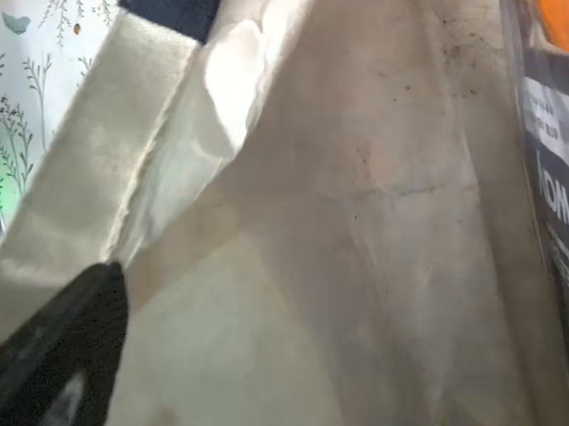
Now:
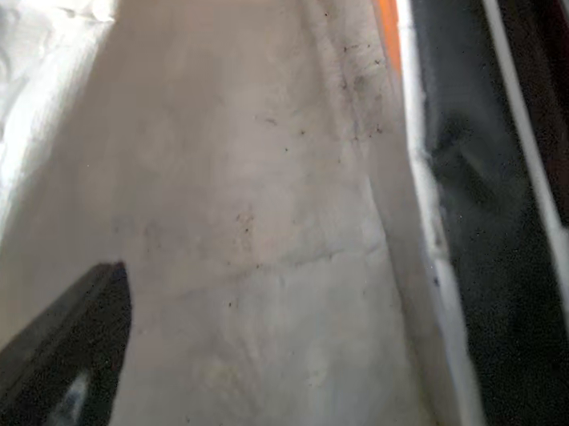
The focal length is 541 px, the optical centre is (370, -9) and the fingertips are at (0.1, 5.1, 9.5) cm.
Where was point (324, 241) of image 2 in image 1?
[428, 176]
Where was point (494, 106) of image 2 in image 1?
out of view
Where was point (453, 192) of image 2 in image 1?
out of view
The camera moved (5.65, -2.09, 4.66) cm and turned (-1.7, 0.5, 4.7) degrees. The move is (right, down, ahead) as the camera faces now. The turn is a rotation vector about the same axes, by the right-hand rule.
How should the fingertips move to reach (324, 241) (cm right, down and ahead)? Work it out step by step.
In image 1: (428, 176)
Lens distortion: small
With the camera's turn undone = (428, 176) rotated by (1.7, -0.5, -4.7) degrees = (437, 153)
Shift in x = 437 - 324 = 113 px
Pixels from centre = 437 - 370 = 67 px
Depth = (focal length * move right - pixels from centre * move ahead) / shift = (541 * 5.65 - 67 * 4.66) / 113 = (3056.65 - 312.22) / 113 = 2744.43 / 113 = 24.3 cm
Right of the camera ~ -2.1 cm
Down from the camera ~ 10.5 cm
Offset = (right, down, depth) - fingertips = (-2.1, 10.5, 24.3) - (0.1, 5.1, 9.5) = (-2.2, 5.4, 14.8) cm
Would the fingertips close on that exact spot? no
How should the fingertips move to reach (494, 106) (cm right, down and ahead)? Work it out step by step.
In image 1: out of view, so can't triangulate
Depth ~ 9.0 cm
Right of the camera = (x - centre x) * depth / focal length = (494 - 370) * 9.0 / 541 = 2.1 cm
Down from the camera = (y - centre y) * depth / focal length = (106 - (-9)) * 9.0 / 541 = 1.9 cm
Offset = (right, down, depth) - fingertips = (2.1, 1.9, 9.0) - (0.1, 5.1, 9.5) = (2.0, -3.2, -0.5) cm
Would the fingertips close on that exact spot? no
